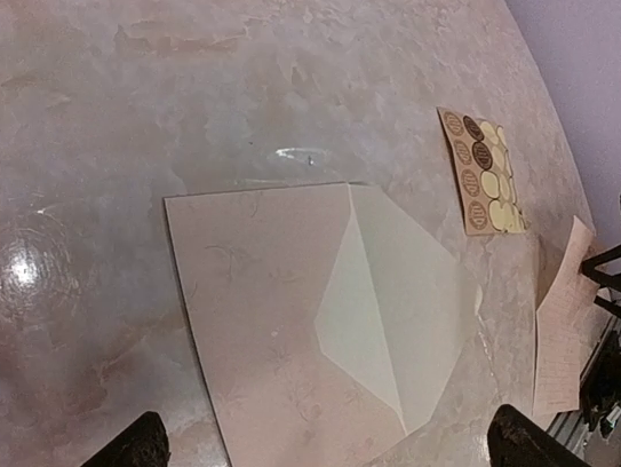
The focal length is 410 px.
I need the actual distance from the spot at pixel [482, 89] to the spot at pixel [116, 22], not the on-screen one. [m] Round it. 0.37 m.
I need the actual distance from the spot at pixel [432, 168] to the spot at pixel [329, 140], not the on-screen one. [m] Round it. 0.10 m.
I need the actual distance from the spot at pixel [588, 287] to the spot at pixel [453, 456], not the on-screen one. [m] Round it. 0.29 m.
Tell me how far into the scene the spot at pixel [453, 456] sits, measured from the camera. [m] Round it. 0.25 m.
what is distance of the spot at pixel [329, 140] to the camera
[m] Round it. 0.24 m.
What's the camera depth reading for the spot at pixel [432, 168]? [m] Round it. 0.30 m.
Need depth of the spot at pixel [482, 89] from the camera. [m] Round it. 0.40 m.
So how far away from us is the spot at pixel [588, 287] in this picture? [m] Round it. 0.40 m.
